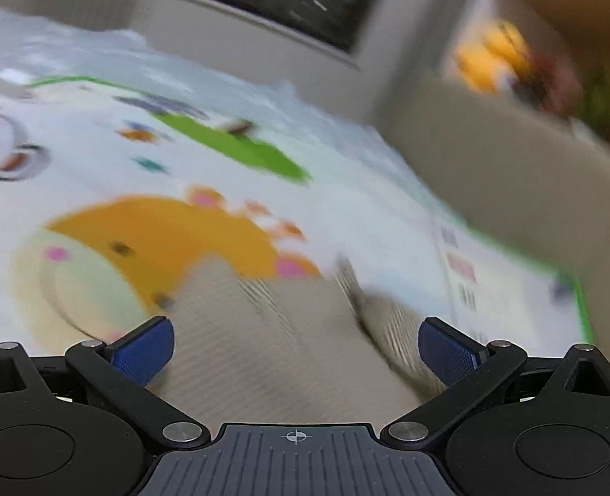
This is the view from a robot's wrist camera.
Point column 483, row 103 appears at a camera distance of 0.939m.
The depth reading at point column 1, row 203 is 0.245m.
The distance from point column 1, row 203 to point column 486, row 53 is 1.478m.
